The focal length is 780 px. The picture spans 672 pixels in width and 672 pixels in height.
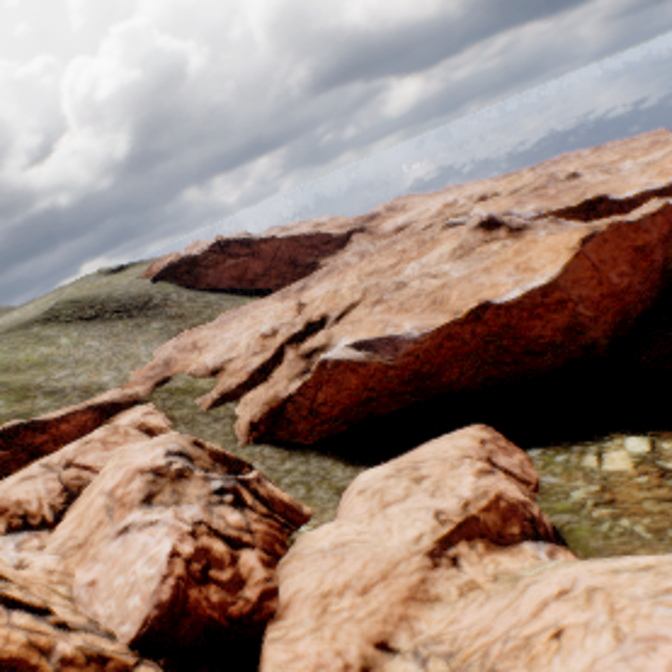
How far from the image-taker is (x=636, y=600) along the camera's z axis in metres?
24.6

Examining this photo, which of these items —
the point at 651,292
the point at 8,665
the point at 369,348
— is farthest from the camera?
the point at 651,292

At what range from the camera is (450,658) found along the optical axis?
27.9m

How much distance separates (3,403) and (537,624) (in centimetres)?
4944

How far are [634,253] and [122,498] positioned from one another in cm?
4187

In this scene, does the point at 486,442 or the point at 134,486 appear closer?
the point at 134,486

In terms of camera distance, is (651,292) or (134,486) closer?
(134,486)

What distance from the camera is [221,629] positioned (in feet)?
102

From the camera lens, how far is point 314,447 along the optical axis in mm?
50983

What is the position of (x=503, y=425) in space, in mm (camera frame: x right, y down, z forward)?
(9938, 5924, 51663)

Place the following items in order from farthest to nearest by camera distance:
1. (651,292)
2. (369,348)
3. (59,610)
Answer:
(651,292)
(369,348)
(59,610)

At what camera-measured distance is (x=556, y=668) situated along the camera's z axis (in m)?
24.3

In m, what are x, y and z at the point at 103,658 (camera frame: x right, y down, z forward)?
(-8.79, 12.27, 27.41)

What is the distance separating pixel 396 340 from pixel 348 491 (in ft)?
40.6

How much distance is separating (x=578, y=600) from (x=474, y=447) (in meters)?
18.5

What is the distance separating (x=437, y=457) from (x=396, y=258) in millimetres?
41573

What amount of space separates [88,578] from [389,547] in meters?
13.7

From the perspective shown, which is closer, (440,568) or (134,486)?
(440,568)

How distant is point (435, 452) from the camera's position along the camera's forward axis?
43176 millimetres

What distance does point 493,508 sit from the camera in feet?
117

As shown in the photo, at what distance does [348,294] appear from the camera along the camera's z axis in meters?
65.0

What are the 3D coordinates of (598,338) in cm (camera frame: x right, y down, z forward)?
(1748, 54, 5924)

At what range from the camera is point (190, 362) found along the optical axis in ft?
222
